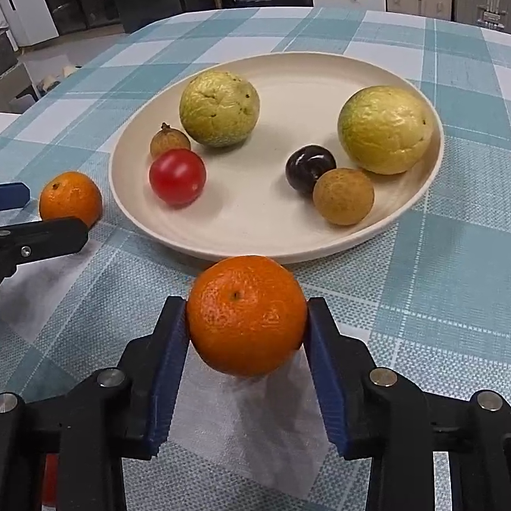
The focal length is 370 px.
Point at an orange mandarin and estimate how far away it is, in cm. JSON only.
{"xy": [247, 314], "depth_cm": 10.3}
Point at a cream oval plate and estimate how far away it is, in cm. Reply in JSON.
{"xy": [276, 237], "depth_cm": 19.0}
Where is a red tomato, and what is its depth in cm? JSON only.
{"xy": [178, 176], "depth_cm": 20.2}
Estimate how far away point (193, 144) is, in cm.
25.9
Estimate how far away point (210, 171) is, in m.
0.24
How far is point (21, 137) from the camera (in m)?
0.35
